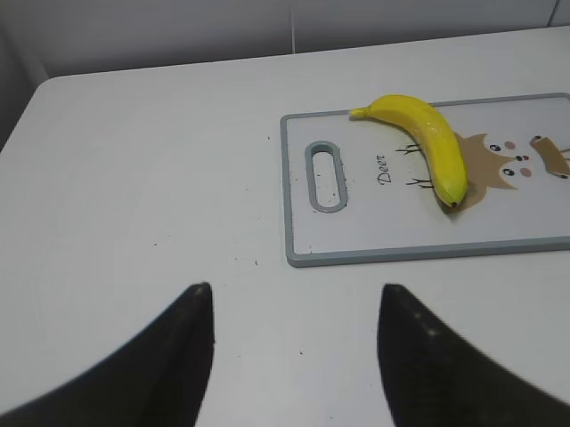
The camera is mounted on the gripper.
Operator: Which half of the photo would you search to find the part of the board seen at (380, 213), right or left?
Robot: right
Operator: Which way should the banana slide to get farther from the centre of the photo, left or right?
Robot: right
